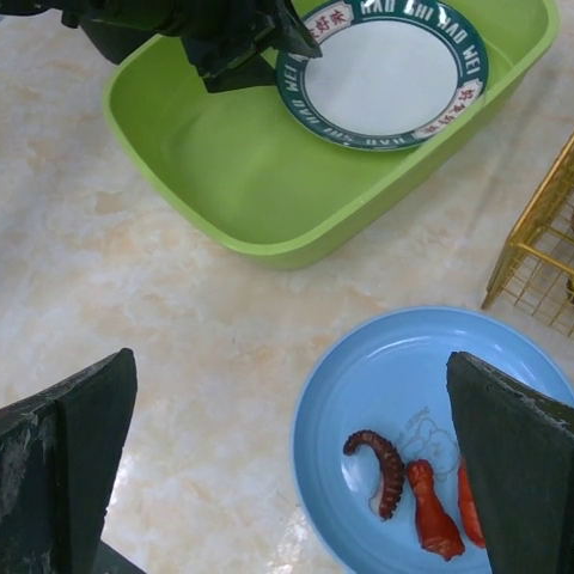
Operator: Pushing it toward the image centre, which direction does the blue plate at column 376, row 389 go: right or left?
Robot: left
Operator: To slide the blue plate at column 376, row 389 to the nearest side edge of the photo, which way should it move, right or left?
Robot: right
